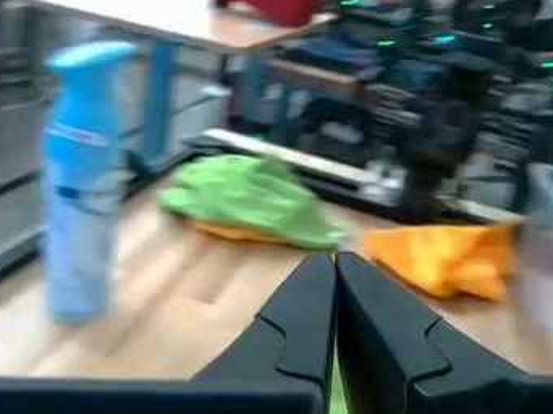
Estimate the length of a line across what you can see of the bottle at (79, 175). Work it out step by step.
Physical size ≈ 24.0 cm
Endpoints: (66, 321), (92, 42)
Size in pixels = √((92 - 66)² + (321 - 42)²) = 280 px
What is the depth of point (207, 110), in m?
3.89
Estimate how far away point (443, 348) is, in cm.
6.6
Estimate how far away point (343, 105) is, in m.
2.21
